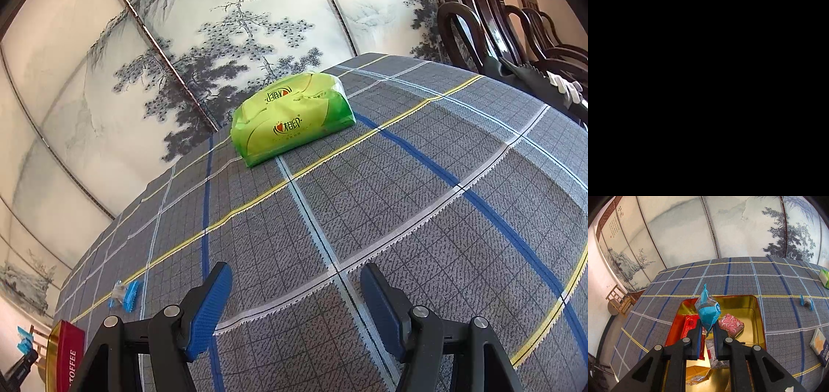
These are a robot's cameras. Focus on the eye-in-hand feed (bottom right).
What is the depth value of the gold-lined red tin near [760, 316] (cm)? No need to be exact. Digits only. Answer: 15
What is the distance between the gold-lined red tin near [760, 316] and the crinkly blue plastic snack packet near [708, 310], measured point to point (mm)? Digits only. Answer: 117
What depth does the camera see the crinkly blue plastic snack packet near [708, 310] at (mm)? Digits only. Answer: 90
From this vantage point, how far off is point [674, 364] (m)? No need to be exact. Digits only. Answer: 0.05
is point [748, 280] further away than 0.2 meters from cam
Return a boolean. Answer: true
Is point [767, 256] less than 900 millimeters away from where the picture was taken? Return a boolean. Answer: true
